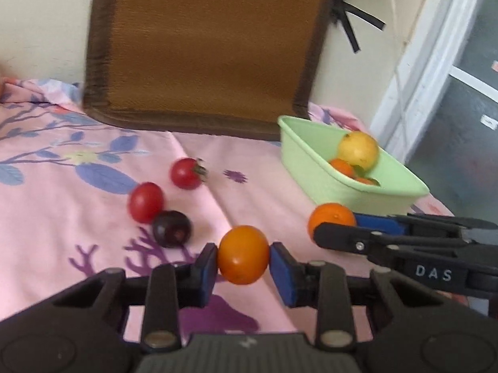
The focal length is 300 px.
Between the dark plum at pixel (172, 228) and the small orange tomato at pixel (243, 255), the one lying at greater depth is the dark plum.
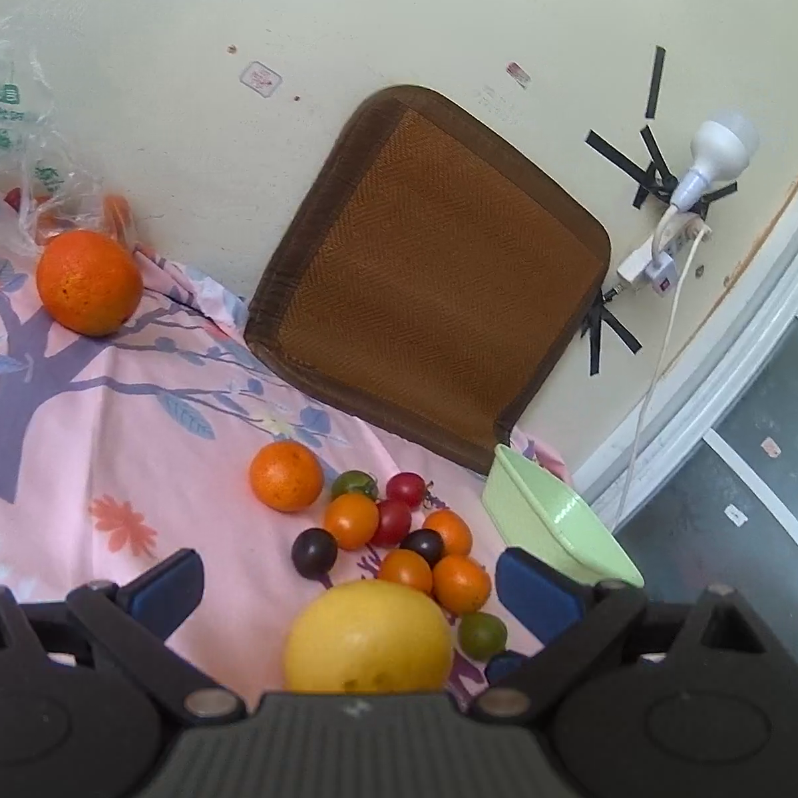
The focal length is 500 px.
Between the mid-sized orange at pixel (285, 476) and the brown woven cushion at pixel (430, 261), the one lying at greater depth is the brown woven cushion.
